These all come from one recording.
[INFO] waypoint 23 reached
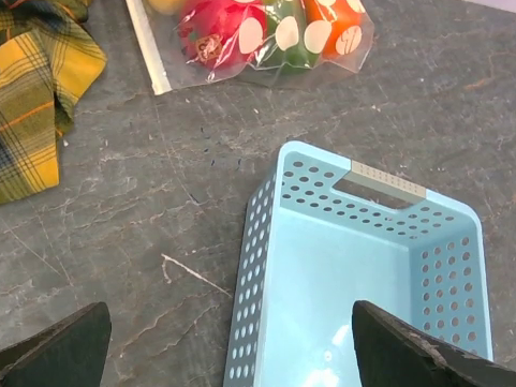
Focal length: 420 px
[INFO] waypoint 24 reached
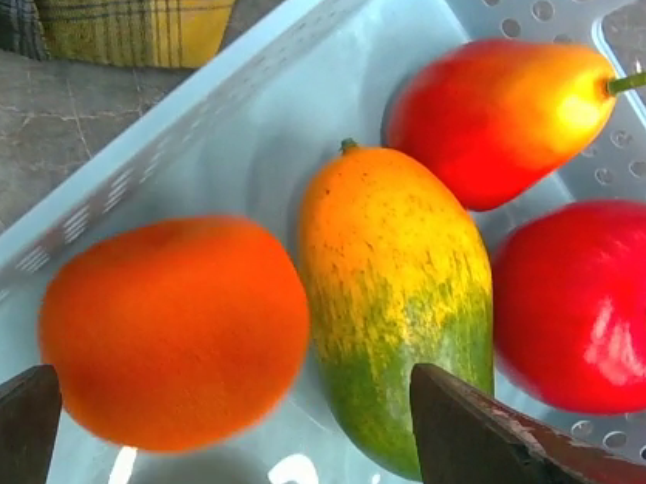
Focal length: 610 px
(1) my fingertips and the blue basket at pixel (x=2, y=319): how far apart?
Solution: 94 mm
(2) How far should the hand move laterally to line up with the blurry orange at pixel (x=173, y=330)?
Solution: Left 14 mm
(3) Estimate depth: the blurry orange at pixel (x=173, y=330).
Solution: 145 mm
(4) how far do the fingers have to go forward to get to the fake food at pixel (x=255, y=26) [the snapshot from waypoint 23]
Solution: 305 mm
